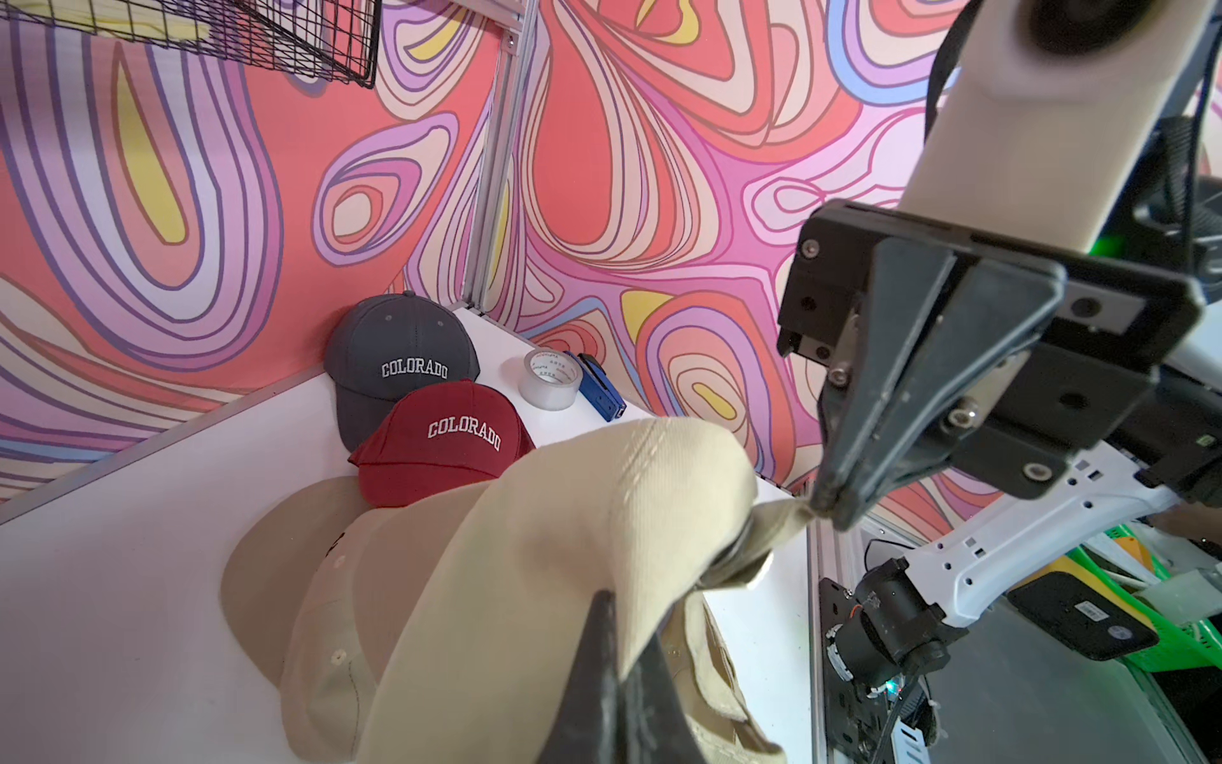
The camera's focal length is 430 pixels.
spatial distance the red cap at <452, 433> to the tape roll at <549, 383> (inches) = 8.8
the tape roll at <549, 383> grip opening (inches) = 3.5
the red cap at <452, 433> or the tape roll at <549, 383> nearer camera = red cap
